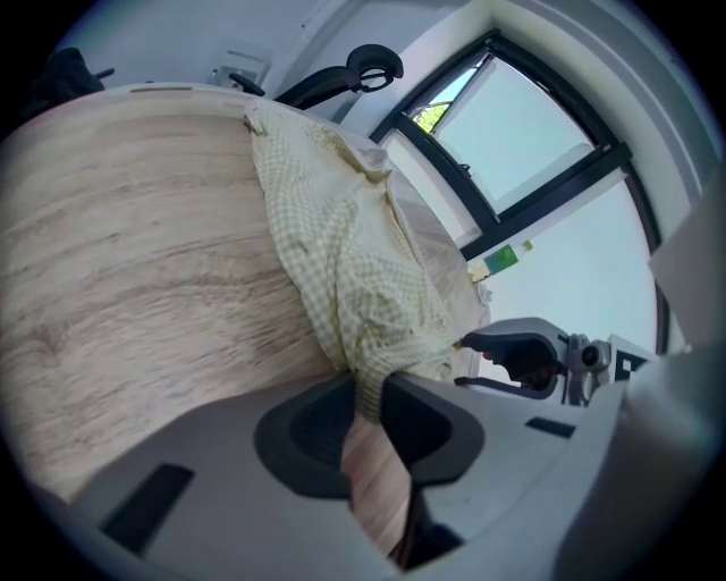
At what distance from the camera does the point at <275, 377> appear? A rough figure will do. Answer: 8 centimetres.
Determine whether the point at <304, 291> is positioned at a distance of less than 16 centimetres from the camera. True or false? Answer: True.
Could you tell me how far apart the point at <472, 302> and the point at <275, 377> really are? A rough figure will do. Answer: 43 centimetres.
